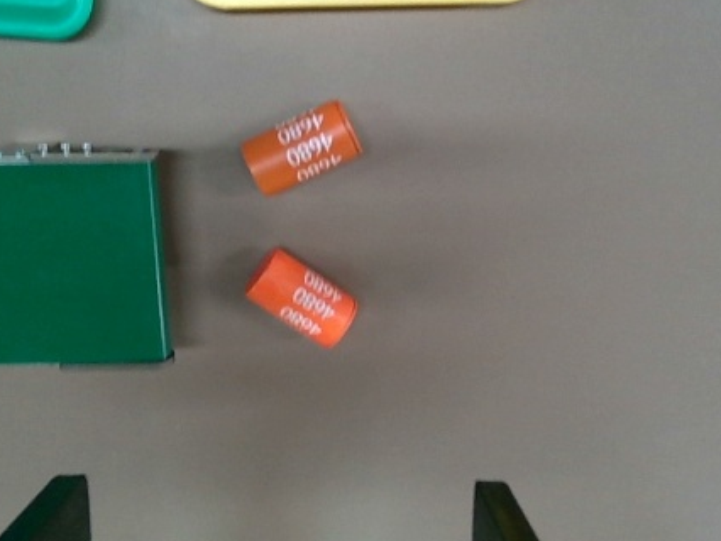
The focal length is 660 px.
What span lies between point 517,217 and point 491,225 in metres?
0.02

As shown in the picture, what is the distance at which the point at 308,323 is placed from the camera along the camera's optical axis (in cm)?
51.2

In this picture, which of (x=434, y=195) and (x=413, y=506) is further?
(x=413, y=506)

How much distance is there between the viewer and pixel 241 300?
1.785 feet

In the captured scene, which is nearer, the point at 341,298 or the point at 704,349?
the point at 341,298

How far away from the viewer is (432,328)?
570 mm

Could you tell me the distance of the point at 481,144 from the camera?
0.52m

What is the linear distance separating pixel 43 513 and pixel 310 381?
1.483ft

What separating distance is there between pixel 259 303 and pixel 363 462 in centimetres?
19.9

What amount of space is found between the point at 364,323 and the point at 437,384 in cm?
9.0

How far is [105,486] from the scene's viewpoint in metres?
0.60

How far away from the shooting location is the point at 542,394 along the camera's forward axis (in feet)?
1.98

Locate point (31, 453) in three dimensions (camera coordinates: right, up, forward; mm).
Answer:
(-297, -166, 577)

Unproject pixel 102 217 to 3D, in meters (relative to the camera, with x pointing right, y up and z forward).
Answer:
(-0.178, 0.037, 0.443)

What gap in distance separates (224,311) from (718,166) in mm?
423

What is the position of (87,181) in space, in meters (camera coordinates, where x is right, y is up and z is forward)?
(-0.185, 0.060, 0.432)

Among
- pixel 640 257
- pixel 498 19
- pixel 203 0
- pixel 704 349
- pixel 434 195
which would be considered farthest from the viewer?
pixel 704 349

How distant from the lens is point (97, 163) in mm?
429

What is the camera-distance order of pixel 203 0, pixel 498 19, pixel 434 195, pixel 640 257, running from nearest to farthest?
pixel 203 0 < pixel 498 19 < pixel 434 195 < pixel 640 257

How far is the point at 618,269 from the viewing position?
0.56 meters

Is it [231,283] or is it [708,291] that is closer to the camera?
[231,283]

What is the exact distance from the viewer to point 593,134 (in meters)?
0.52

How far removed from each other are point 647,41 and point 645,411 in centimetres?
33.1
